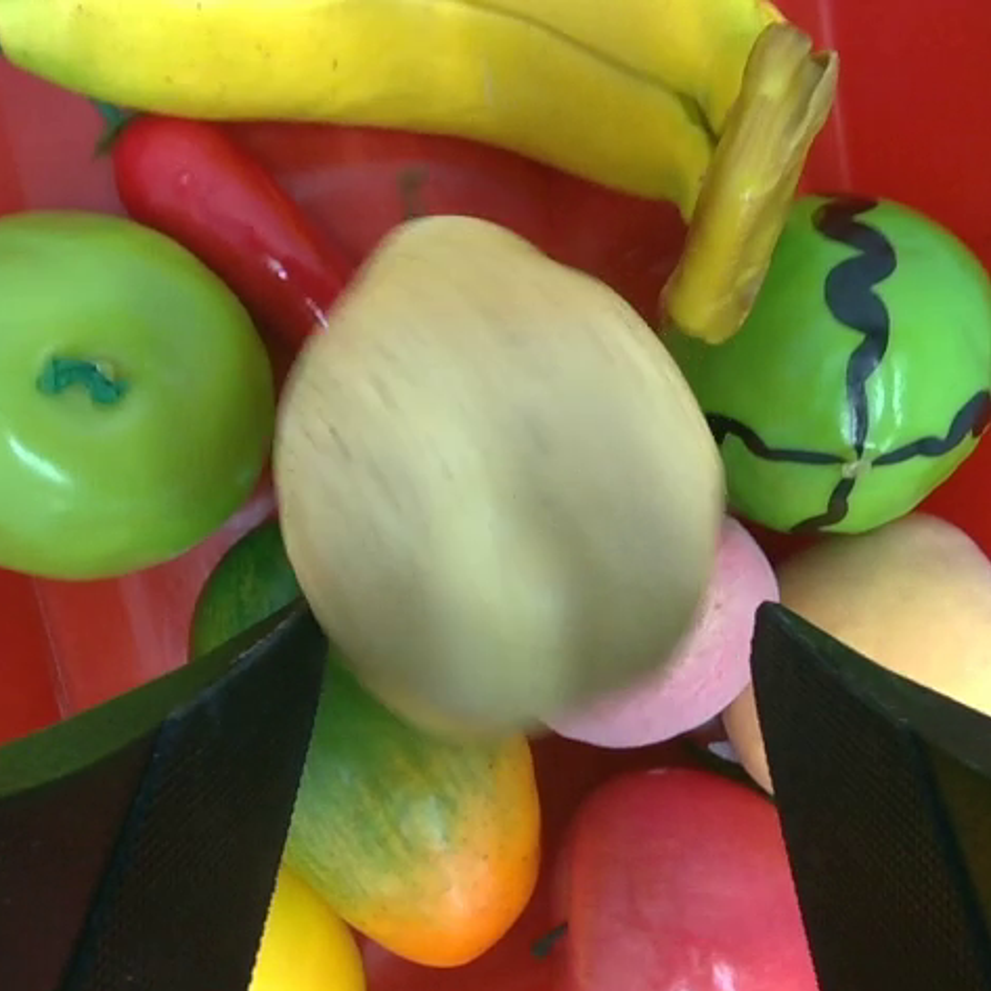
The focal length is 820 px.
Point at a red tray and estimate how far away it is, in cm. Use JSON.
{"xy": [971, 105], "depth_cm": 19.9}
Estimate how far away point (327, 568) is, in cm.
12.1
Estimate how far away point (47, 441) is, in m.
0.152
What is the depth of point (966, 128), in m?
0.202
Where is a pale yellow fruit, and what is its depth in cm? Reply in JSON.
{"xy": [499, 480], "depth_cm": 11.3}
